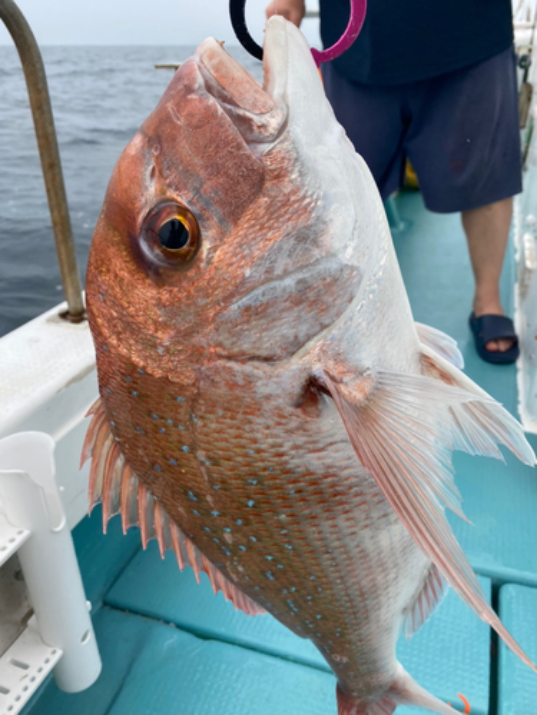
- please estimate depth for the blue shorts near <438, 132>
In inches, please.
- About 78.0 inches
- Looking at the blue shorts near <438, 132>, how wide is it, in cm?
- About 47.3 centimetres
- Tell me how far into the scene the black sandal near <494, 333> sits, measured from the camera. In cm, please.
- About 220.8 centimetres
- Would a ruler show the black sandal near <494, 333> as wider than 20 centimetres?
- No
